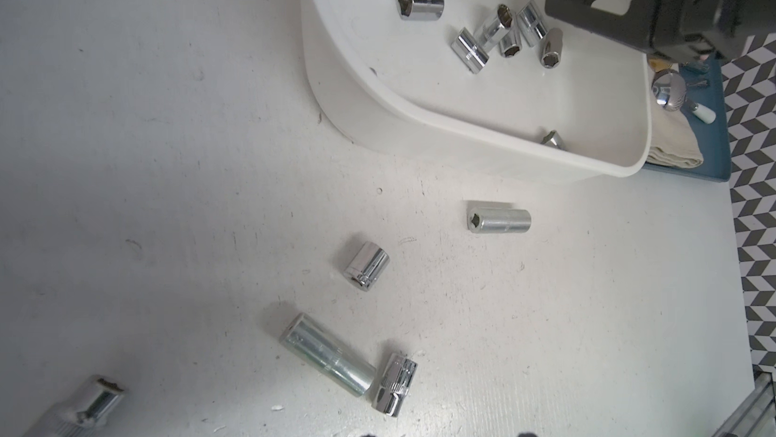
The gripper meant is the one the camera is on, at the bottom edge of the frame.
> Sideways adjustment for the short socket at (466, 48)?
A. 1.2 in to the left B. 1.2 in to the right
B
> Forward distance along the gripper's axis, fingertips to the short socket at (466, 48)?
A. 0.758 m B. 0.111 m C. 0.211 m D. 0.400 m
C
